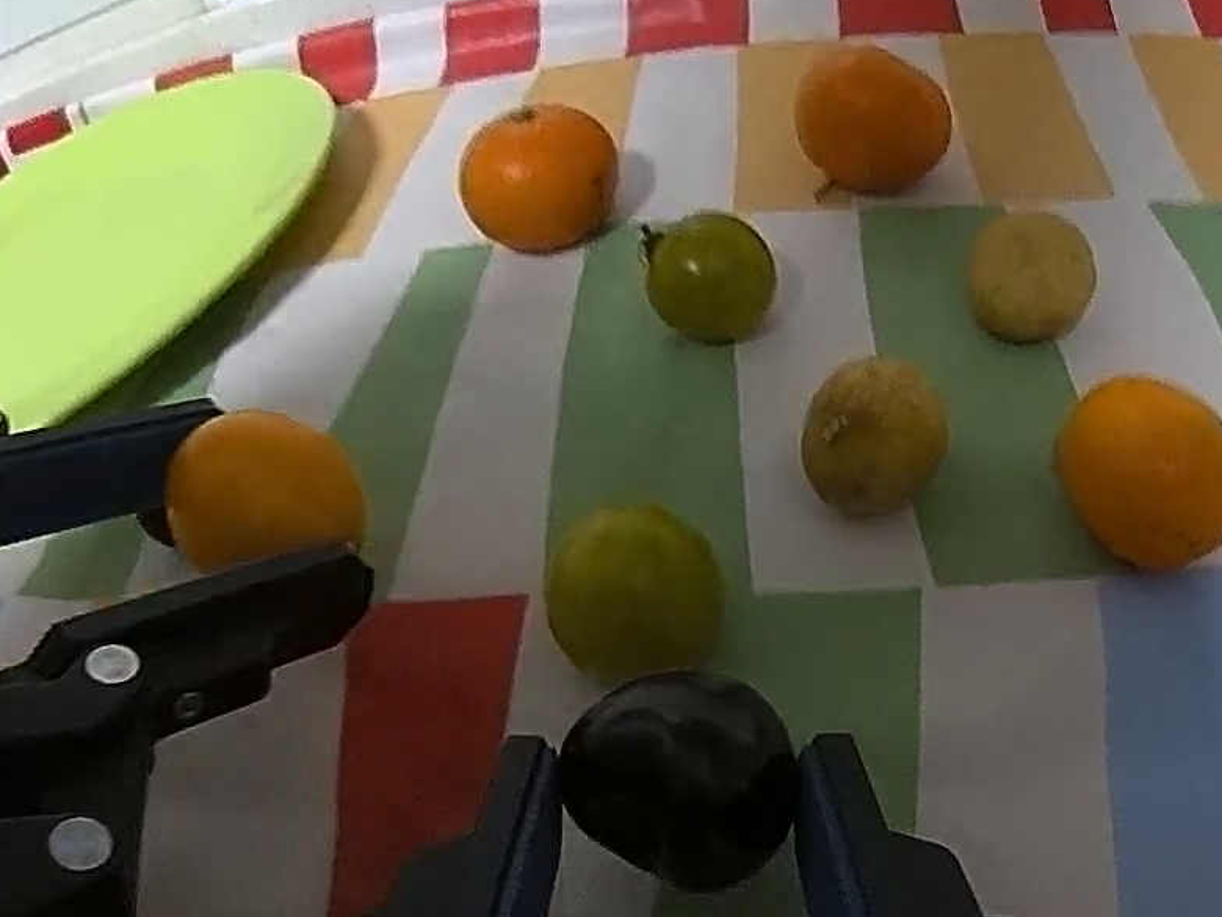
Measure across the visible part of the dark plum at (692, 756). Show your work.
Actual size ≈ 2.7 cm
Edges: (632, 863), (737, 678)
Apparent size = √((737 - 632)² + (863 - 678)²) = 213 px
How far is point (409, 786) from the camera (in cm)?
15.2
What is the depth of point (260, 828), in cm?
15.0
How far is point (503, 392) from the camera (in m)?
0.211
